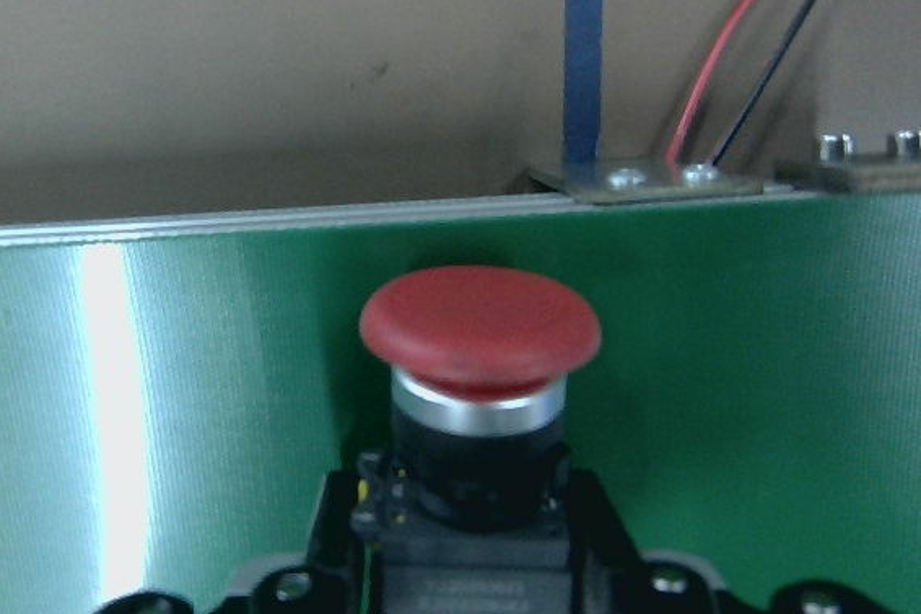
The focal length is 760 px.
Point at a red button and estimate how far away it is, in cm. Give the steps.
Pixel: (482, 333)
Edge pixels: (362, 333), (599, 333)
Apparent span = 599 - 362 = 237 px
Actual span ≈ 4.1 cm
Distance = focal length · actual span / apparent span = 760 · 4.1 / 237 = 13.1 cm
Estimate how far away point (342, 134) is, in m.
0.214
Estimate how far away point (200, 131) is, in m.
0.214
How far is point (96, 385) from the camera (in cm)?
15.5
